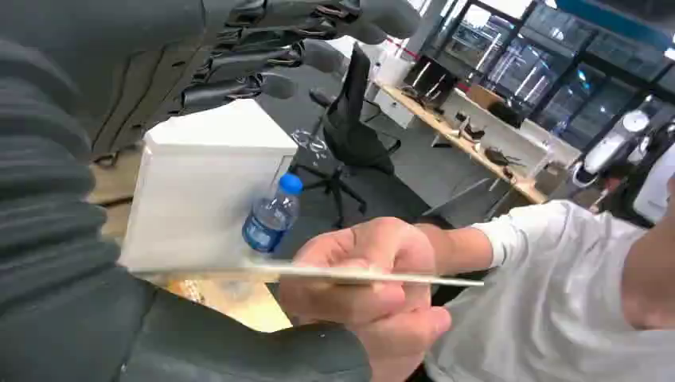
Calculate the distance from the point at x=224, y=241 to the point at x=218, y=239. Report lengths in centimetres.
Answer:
About 1.3 centimetres
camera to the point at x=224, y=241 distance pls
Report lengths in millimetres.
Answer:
About 535 millimetres
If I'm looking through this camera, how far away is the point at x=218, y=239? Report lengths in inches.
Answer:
About 20.7 inches
